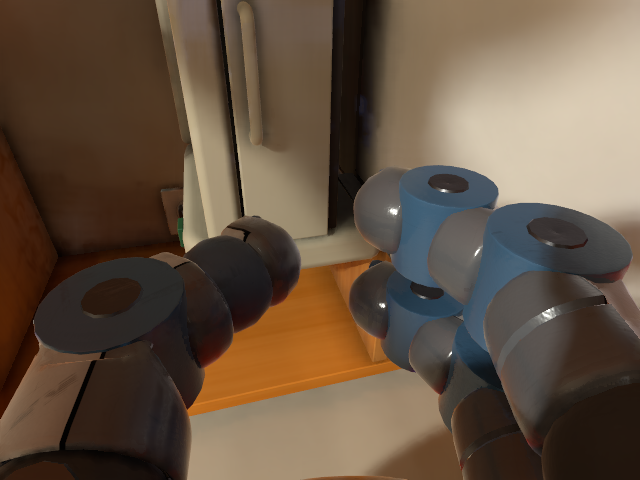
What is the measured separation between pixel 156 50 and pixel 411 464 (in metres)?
0.608

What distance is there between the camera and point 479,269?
0.077 m

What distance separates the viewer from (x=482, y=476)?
7.3cm

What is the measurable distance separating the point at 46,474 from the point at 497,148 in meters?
0.198

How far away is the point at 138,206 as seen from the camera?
65.5 centimetres

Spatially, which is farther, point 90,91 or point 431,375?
point 90,91

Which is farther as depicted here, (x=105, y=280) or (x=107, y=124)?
(x=107, y=124)

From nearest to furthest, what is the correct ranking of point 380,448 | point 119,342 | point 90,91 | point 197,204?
point 119,342 < point 197,204 < point 380,448 < point 90,91

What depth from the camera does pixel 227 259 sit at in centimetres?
9.2

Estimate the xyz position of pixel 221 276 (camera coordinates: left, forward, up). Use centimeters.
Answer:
(2.2, 9.0, -0.8)

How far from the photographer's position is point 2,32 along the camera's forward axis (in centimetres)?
49.0

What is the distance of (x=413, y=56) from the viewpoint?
0.258m

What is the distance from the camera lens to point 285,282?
100 mm

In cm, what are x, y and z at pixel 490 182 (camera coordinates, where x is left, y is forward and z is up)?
(-3.8, 9.1, 1.3)

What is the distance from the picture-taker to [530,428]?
0.183 feet

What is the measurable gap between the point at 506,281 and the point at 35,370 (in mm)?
78

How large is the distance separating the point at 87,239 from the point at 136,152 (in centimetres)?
17.6

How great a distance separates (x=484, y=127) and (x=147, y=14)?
49.3 cm

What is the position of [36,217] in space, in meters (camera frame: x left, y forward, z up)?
(0.422, 0.608, 0.033)

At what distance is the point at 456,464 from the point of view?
0.473 metres

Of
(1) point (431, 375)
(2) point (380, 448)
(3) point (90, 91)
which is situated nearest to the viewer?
(1) point (431, 375)

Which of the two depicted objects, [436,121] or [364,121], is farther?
[364,121]

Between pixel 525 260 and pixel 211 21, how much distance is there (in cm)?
25.9
